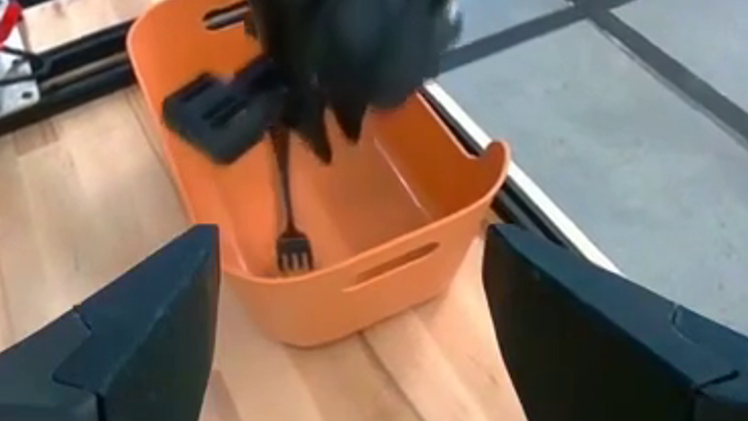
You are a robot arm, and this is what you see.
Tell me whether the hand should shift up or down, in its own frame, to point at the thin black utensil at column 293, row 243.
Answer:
It's down in the gripper's frame.
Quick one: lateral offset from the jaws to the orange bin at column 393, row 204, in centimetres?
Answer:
For the orange bin at column 393, row 204: 5.5cm right.
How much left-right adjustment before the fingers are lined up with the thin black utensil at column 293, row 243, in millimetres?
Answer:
Estimate: 19mm left.
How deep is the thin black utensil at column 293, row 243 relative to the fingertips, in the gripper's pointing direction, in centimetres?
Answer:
32.8cm along the approach axis.
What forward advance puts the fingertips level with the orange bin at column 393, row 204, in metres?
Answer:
Approx. 0.359m.
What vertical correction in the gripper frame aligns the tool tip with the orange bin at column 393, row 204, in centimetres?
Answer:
It's 16.2cm down in the gripper's frame.
